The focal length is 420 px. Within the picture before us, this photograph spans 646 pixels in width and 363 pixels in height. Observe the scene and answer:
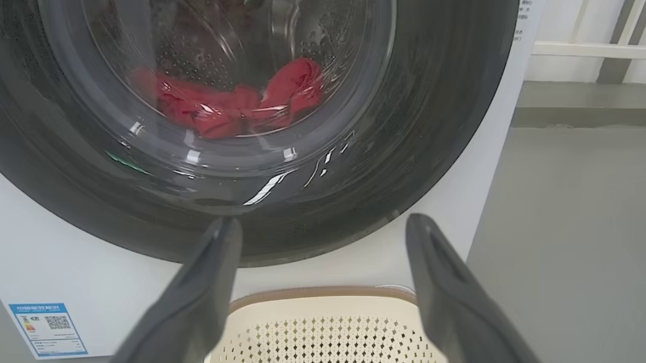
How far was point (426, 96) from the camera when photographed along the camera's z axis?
413 mm

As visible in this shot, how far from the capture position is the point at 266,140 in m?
0.470

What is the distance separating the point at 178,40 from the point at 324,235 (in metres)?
0.257

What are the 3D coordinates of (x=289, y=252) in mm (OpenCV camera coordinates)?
(-38, 79, 465)

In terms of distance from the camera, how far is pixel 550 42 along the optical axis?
1.348 m

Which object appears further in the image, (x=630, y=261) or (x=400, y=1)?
(x=630, y=261)

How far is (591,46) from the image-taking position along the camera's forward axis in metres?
1.349

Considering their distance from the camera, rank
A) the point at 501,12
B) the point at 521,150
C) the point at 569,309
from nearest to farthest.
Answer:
the point at 501,12 → the point at 569,309 → the point at 521,150

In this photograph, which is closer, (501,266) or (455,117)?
(455,117)

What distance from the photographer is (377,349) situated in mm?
590

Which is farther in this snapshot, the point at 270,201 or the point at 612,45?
the point at 612,45

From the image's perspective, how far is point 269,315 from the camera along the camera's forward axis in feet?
1.791

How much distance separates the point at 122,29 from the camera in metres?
0.402

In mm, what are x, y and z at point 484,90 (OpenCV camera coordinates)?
(145, -82, 376)

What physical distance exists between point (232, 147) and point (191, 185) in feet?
0.201

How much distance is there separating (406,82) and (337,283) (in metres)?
0.281

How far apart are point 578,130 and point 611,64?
24.9cm

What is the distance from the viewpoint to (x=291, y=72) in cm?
47.3

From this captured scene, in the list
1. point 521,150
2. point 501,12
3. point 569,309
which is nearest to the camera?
point 501,12

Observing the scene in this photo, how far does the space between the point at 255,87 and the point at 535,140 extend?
43.65 inches

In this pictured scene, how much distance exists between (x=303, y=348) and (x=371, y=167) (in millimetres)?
295

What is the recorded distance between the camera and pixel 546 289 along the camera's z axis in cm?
78.7

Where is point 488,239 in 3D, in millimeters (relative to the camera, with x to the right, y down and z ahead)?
(353, 125, 889)
